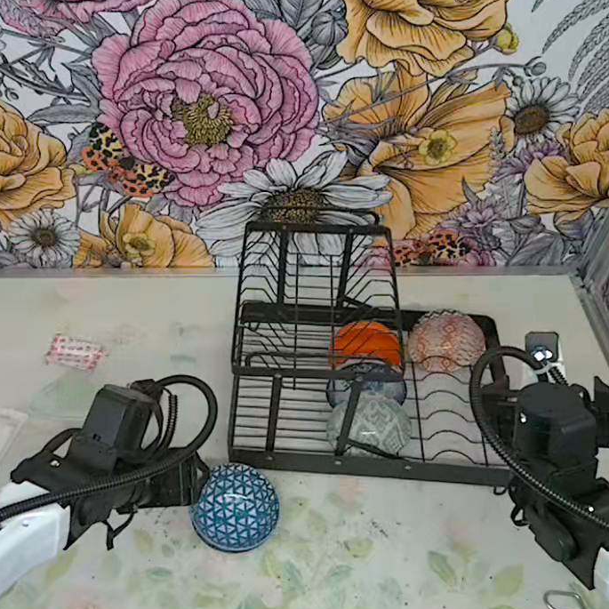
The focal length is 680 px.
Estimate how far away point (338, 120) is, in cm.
104.3
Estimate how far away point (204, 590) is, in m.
0.872
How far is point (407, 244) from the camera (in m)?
1.244
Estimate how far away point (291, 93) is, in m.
1.009
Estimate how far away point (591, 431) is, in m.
0.606
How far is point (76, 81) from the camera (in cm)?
99.2
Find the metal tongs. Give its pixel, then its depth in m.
(547, 594), 0.868 m
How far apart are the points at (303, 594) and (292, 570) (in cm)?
3.4
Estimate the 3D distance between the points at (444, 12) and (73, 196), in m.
0.646
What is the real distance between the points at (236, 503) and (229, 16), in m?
0.666
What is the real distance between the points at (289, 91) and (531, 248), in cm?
56.3
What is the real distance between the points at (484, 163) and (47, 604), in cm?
92.8
